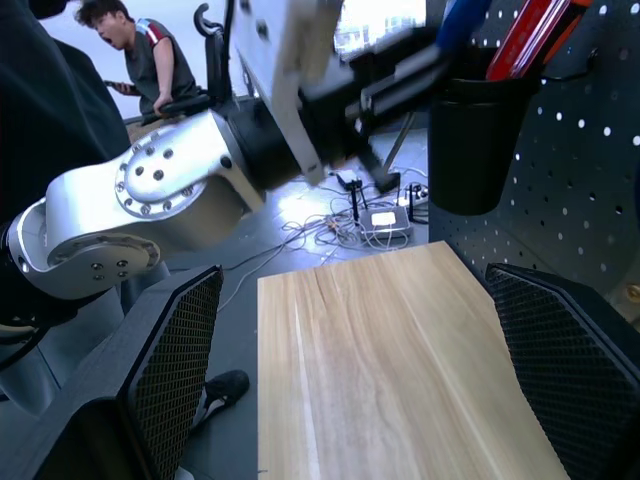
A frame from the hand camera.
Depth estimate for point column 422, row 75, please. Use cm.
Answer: The camera is 20 centimeters from point column 422, row 75.
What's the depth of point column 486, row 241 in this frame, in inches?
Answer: Looks like 18 inches.
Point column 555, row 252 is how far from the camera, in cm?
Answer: Close to 33 centimeters.
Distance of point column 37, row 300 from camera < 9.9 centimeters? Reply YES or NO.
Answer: NO
